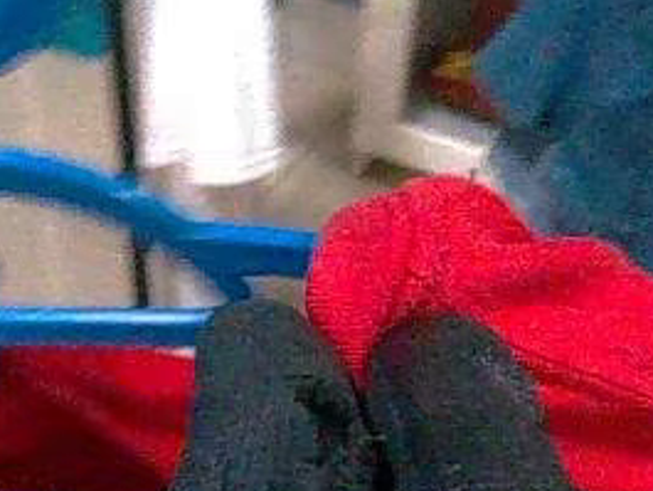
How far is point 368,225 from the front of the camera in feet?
0.320

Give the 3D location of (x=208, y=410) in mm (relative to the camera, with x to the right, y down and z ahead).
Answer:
(-9, 13, 75)

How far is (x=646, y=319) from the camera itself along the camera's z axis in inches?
4.55

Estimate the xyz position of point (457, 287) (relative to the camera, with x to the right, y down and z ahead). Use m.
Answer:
(0.013, 0.004, 0.104)

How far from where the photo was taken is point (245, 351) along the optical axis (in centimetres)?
8.1

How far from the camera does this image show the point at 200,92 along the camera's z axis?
0.547m

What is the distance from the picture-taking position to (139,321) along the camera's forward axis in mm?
136

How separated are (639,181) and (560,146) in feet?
0.233

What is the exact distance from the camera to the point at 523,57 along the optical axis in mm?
603

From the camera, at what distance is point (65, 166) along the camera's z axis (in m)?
0.134

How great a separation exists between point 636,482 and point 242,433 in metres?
0.064

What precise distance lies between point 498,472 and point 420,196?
4.4 cm

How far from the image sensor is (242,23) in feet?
1.769

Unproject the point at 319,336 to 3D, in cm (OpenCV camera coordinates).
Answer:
(-0.1, 0.8, 8.6)

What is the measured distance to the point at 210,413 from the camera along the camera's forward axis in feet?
0.243
